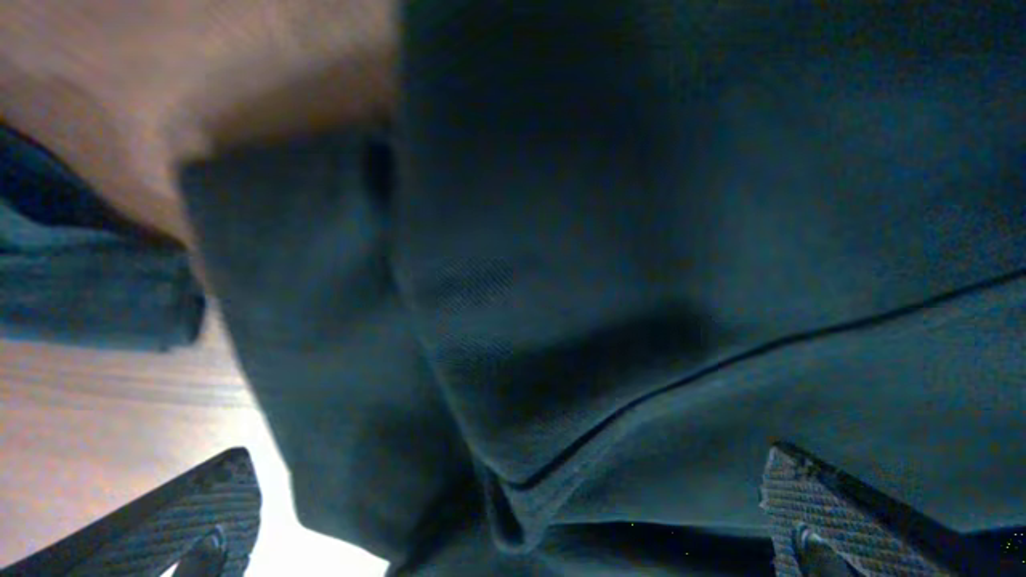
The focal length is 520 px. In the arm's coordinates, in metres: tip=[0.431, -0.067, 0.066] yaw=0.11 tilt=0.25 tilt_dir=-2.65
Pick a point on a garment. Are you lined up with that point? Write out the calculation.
Garment: at (675, 270)
Spot straight below the gripper: (556, 317)
Gap right in the picture ≈ 0.028 m
Gap up in the picture ≈ 0.012 m
Picture right, in the arm's axes = (cos(yaw), sin(yaw)) = (cos(0.11), sin(0.11)) = (0.994, 0.110)
Picture up, in the arm's axes = (-sin(yaw), cos(yaw)) = (-0.110, 0.994)
Move = gap right × picture right + gap up × picture up = 0.028 × (0.994, 0.110) + 0.012 × (-0.110, 0.994) = (0.027, 0.015) m
New position = tip + move = (0.431, -0.067) + (0.027, 0.015) = (0.458, -0.052) m
Length of the move = √(0.027² + 0.015²) = 0.031 m
Lined up (within 0.02 m)? 0.031 ≥ 0.02, so no
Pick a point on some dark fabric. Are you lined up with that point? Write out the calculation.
Dark fabric: at (98, 286)
Spot straight below the gripper: (556, 317)
Gap right in the picture ≈ -0.151 m
Gap up in the picture ≈ -0.010 m, after correcting for the viewing angle (in raw pixels, the point is above the landing spot)
Picture right, in the arm's axes = (cos(yaw), sin(yaw)) = (cos(0.11), sin(0.11)) = (0.994, 0.110)
Picture up, in the arm's axes = (-sin(yaw), cos(yaw)) = (-0.110, 0.994)
Move = gap right × picture right + gap up × picture up = -0.151 × (0.994, 0.110) + (-0.010) × (-0.110, 0.994) = (-0.149, -0.027) m
New position = tip + move = (0.431, -0.067) + (-0.149, -0.027) = (0.282, -0.094) m
Length of the move = √((-0.149)² + (-0.027)²) = 0.151 m
Lined up (within 0.02 m)? 0.151 ≥ 0.02, so no
